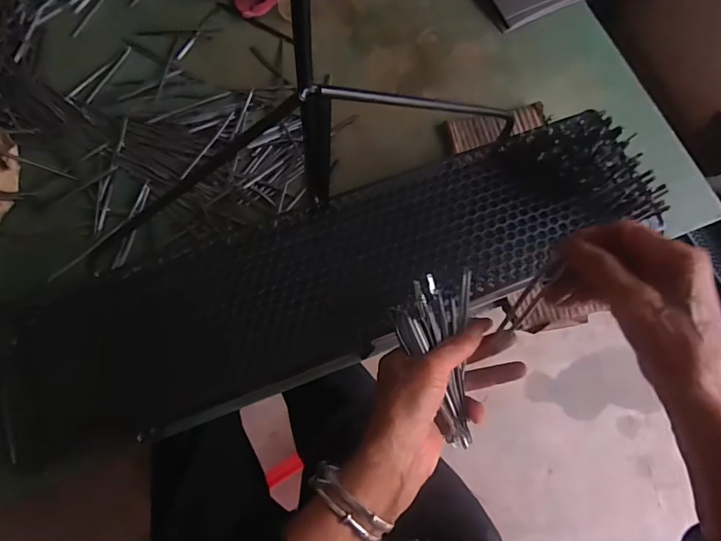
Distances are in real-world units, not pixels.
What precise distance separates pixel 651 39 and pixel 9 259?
1661 mm

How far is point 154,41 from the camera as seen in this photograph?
0.562 meters

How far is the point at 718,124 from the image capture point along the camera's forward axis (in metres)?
1.332

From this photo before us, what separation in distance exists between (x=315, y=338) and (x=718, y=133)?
1.474 meters

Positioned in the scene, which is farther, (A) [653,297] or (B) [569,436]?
(B) [569,436]

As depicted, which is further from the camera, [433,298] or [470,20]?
[470,20]

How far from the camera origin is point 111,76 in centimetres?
53.2

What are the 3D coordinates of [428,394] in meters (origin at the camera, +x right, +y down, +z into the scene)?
(0.046, 0.086, 0.308)

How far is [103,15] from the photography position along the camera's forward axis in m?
0.564

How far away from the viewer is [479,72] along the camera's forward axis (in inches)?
23.55

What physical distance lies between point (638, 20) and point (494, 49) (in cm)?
107.4

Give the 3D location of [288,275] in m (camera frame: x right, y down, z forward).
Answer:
(-0.066, 0.005, 0.401)

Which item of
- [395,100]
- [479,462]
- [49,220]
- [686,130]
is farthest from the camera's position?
[686,130]

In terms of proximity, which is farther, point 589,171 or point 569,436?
point 569,436

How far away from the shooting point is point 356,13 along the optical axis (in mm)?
603

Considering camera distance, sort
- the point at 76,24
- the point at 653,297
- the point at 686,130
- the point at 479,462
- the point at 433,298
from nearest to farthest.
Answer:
1. the point at 653,297
2. the point at 433,298
3. the point at 76,24
4. the point at 479,462
5. the point at 686,130

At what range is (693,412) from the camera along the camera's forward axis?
290 millimetres

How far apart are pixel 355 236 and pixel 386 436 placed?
19.2cm

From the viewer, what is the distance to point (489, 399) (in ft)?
3.427

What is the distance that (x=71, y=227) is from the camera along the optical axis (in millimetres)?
496

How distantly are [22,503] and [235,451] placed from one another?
1.856 feet

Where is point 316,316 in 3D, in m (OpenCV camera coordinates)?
(-0.041, 0.042, 0.399)

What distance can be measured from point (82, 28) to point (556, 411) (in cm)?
115.2
